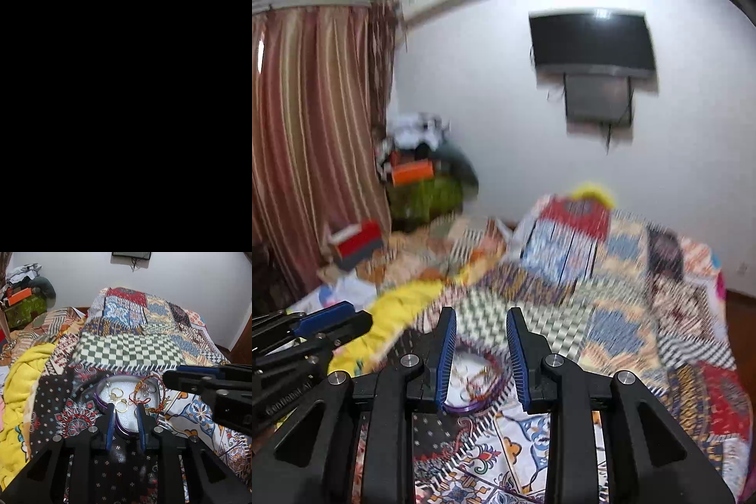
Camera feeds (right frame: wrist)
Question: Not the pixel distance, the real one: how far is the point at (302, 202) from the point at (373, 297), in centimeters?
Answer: approx 115.9 cm

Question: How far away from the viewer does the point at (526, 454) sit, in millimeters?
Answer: It's roughly 229 mm from the lens.

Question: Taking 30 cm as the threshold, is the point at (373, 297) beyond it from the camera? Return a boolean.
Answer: True

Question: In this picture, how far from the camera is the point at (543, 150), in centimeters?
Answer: I'd say 146.4 cm.

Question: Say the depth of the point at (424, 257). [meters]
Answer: It's roughly 0.949 m from the lens.

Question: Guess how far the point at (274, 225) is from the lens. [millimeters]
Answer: Looks like 1015 mm.

